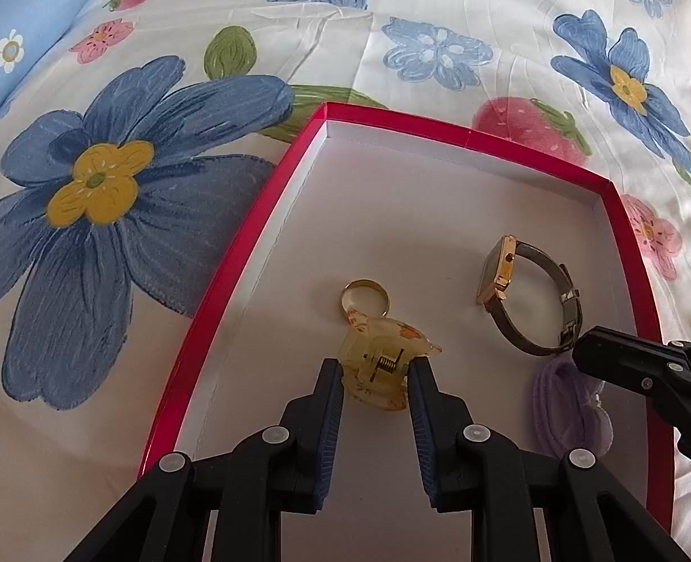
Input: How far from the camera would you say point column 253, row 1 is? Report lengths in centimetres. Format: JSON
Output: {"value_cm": 27.1}
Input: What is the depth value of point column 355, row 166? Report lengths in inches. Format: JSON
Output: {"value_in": 8.2}
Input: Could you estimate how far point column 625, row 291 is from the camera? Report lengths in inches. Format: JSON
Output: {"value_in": 6.2}
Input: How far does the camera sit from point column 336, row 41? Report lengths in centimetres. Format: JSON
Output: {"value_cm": 26.4}
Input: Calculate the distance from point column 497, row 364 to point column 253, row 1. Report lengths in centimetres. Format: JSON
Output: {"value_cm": 39.2}
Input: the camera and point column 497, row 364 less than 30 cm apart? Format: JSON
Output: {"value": true}
